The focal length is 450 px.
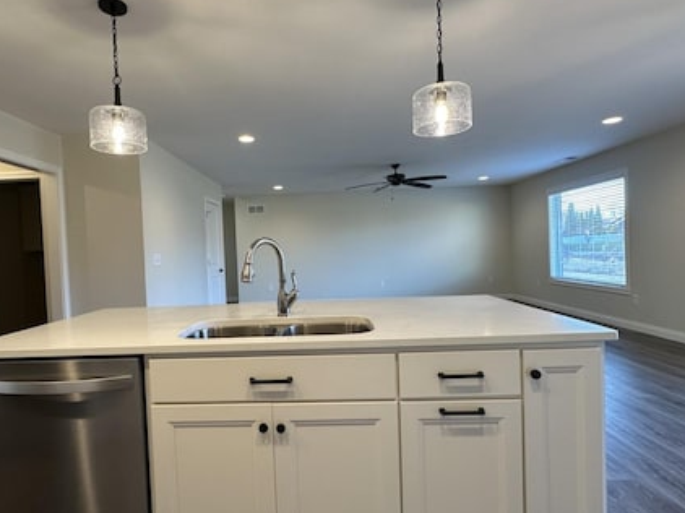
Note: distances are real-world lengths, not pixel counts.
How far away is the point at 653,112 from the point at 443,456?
14.5 ft

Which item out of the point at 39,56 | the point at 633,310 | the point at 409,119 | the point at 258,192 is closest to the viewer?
the point at 39,56

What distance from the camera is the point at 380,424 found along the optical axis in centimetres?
158

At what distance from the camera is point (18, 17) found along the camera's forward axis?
6.76 ft

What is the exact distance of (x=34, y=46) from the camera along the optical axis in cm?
235

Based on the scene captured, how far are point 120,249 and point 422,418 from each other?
11.6 feet

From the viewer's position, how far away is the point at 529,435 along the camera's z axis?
5.19 ft

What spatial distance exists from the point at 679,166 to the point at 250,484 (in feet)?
18.7

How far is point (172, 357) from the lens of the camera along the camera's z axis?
154cm

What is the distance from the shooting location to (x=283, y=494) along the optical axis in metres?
1.56

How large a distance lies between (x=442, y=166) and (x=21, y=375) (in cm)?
627

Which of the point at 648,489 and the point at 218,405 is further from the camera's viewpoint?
the point at 648,489

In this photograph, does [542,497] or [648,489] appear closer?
[542,497]

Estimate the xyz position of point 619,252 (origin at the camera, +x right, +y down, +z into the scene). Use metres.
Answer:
(3.66, -0.05, 6.39)

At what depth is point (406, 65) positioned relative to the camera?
9.80 ft

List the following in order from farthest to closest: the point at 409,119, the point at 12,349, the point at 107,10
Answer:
1. the point at 409,119
2. the point at 107,10
3. the point at 12,349

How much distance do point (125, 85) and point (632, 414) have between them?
13.3 feet

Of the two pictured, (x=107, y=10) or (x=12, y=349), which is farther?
(x=107, y=10)

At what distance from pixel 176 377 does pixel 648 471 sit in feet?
7.90

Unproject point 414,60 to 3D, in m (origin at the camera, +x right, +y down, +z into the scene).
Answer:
(0.44, -1.23, 2.91)

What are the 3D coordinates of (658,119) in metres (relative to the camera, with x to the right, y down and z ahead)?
(3.13, -1.37, 4.83)

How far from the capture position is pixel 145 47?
2467 mm

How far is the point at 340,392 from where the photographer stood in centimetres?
157
